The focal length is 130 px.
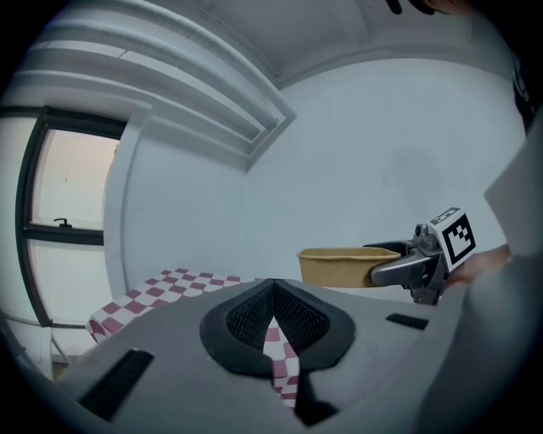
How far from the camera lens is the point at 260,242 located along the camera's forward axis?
1.03 m

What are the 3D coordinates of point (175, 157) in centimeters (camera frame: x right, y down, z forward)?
(-67.5, -41.1, 71.7)

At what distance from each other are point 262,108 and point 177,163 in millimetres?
780

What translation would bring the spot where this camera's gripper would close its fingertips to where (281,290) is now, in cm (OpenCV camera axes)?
(-0.1, 0.2, -2.3)

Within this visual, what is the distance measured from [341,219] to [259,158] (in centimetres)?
88.3

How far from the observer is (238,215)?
1.19m

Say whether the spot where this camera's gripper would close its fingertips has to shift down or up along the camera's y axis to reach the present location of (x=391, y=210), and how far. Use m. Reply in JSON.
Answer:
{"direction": "up", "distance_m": 0.082}

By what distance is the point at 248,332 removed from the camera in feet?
0.20

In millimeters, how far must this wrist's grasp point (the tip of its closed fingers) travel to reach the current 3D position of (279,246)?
816

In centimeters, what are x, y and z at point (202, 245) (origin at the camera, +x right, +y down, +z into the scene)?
(-55.3, 23.1, 92.4)

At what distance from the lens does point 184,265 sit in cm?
81.0

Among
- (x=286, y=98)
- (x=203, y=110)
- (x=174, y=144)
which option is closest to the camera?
(x=174, y=144)

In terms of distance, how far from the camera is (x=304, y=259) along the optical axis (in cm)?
18.8

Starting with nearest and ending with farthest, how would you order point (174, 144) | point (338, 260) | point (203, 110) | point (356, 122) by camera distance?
point (338, 260)
point (356, 122)
point (174, 144)
point (203, 110)

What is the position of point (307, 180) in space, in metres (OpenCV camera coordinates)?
(0.231, -0.239, 0.809)

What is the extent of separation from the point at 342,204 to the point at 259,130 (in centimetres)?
106.9

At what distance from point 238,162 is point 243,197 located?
1.139 feet

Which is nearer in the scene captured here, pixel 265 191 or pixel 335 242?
pixel 335 242

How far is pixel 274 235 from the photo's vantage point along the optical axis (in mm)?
947

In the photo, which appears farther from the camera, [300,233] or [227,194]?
[227,194]

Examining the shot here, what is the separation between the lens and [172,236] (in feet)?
2.45

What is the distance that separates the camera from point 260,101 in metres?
0.81

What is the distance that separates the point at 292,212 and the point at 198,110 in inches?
43.81

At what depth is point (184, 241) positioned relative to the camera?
2.676ft

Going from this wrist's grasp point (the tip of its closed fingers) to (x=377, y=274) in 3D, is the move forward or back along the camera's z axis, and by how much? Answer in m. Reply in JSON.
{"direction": "forward", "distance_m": 0.023}

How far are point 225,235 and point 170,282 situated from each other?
59.7 centimetres

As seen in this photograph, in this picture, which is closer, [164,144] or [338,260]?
[338,260]
